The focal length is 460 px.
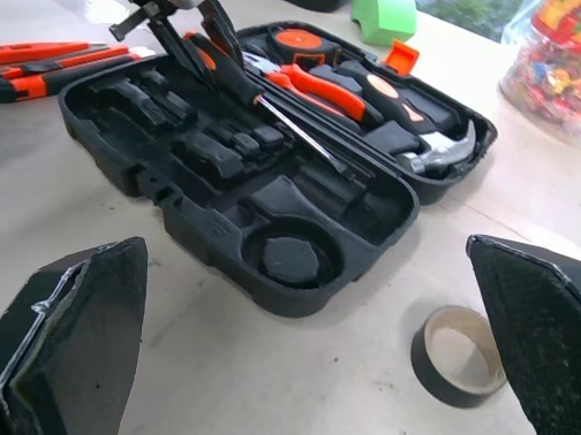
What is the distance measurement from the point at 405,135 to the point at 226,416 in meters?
0.251

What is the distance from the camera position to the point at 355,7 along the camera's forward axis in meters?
0.569

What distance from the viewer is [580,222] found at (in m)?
0.372

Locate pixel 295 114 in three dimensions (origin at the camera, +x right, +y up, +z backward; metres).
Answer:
(0.004, 0.079, -0.350)

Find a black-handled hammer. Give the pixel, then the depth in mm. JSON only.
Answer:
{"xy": [443, 151], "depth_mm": 364}

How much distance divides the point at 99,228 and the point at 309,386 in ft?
0.494

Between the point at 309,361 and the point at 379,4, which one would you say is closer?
the point at 309,361

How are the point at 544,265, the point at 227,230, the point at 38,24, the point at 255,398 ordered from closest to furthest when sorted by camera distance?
the point at 544,265 < the point at 255,398 < the point at 227,230 < the point at 38,24

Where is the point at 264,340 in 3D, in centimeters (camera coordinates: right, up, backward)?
(-1.4, -6.5, -24.2)

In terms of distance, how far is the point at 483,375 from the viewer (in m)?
0.253

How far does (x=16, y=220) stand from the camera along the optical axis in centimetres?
25.8

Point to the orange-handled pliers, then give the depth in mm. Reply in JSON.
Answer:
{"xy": [324, 91], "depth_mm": 388}

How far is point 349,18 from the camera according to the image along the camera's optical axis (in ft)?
1.900

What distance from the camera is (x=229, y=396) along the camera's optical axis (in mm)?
217

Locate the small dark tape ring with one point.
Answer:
(457, 356)

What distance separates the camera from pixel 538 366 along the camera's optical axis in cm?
7.9

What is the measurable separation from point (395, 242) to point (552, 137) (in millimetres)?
281

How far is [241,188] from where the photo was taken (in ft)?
0.993

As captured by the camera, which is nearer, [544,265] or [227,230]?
[544,265]

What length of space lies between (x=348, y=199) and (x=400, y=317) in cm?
8.3
